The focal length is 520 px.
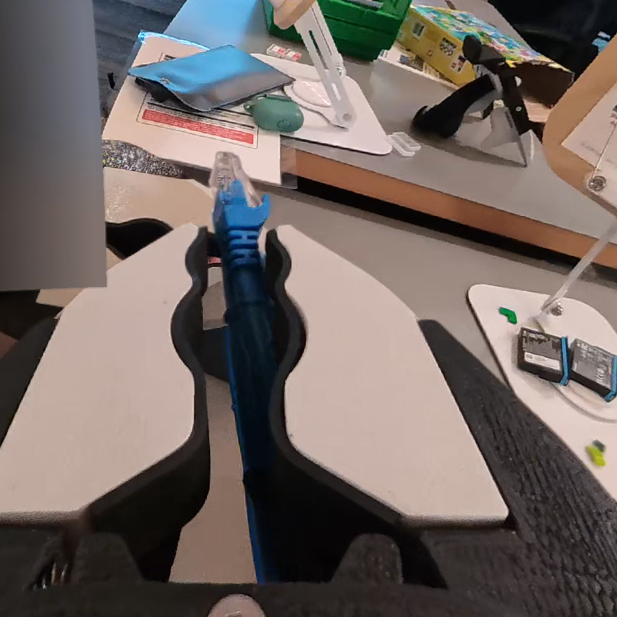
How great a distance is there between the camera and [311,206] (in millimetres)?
588

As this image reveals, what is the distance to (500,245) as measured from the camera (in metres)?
0.670

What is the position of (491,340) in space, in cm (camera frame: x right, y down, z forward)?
(16.6, 2.5, 52.7)

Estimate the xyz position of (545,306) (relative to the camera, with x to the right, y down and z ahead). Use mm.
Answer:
(228, -7, 557)

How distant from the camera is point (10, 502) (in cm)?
6.3

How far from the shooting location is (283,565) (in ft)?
0.327

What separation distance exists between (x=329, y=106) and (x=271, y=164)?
17.6 centimetres

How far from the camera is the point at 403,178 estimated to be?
59.5 cm

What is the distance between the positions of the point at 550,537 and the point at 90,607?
0.052m

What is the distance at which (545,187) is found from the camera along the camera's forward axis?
70.8cm

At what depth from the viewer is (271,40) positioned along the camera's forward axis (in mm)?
775

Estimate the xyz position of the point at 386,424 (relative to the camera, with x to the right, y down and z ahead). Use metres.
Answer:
(0.010, 0.016, 0.079)

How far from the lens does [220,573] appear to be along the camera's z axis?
305 millimetres

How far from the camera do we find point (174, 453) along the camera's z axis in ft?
0.234
